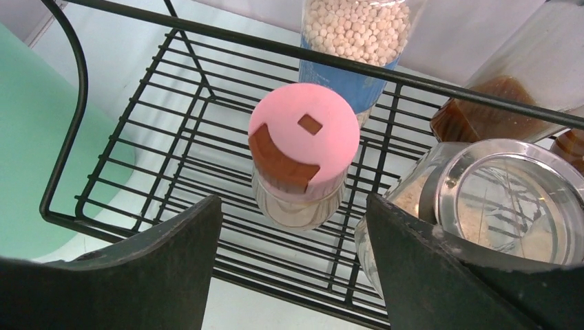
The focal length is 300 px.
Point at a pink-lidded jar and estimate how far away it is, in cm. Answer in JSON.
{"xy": [303, 130], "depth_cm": 12.1}
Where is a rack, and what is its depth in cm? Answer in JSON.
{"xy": [201, 161], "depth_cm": 37.2}
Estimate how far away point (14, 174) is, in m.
0.226
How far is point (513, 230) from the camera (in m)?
0.112
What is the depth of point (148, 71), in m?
0.259
